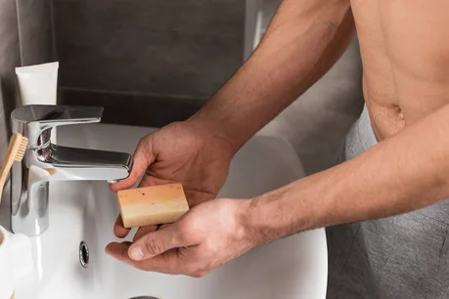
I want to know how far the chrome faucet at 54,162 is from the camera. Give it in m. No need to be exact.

approximately 1.41m

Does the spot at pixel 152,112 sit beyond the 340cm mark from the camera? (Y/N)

N

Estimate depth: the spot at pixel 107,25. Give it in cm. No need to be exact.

approximately 172cm

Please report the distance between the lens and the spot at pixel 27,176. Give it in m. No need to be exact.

approximately 1.42m

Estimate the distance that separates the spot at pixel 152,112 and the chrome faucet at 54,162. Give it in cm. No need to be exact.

approximately 41cm

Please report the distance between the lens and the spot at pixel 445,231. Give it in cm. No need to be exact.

approximately 151cm

